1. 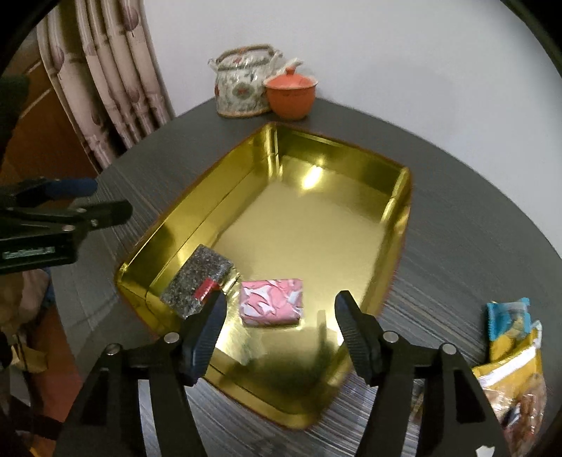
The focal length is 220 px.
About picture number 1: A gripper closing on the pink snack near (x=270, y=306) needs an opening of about 4 centimetres.
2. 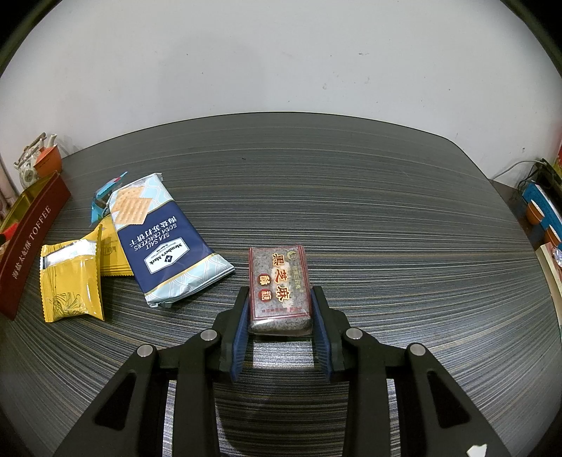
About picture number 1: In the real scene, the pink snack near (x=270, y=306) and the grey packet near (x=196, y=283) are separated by 6 centimetres, point to point.
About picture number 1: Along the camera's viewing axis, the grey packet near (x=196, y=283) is 15 centimetres out.
